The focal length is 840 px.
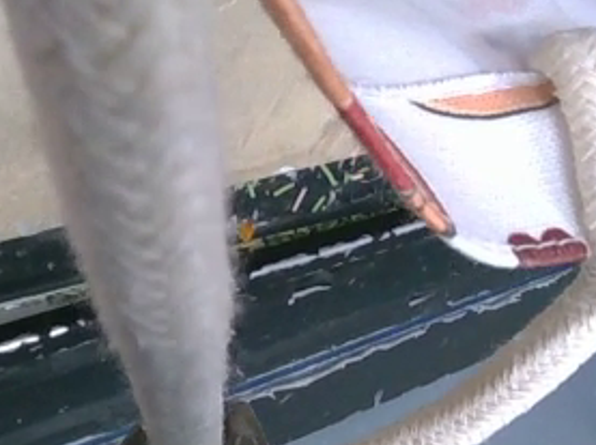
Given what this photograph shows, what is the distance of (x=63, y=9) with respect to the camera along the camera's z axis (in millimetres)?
61

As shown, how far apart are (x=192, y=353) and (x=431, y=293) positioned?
298 millimetres

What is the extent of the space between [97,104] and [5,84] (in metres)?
0.153

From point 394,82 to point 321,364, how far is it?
25.6 centimetres

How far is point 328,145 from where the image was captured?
0.954 feet

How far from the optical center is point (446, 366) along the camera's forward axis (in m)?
0.426

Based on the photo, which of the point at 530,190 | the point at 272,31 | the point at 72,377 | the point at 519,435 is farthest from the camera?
the point at 519,435

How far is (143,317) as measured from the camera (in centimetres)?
8.8

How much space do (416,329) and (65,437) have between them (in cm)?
17.1

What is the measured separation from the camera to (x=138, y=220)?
0.077 meters

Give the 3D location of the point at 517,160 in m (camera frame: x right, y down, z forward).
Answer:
(0.030, -0.009, 0.120)

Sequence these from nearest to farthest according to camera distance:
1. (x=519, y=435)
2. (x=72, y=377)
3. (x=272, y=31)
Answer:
(x=272, y=31), (x=72, y=377), (x=519, y=435)

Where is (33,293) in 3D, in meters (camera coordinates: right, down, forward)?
(-0.083, 0.022, 0.258)

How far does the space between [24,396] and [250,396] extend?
0.332ft

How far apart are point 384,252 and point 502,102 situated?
0.734 feet

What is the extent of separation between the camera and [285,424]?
0.369 metres

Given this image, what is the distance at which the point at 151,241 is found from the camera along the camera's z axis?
79 millimetres

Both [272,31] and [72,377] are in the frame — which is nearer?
[272,31]

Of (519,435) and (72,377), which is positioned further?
(519,435)

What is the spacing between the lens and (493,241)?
4.42 inches

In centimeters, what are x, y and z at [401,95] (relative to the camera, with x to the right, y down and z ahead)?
(1.4, -1.7, 11.9)

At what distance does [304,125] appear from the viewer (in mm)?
279
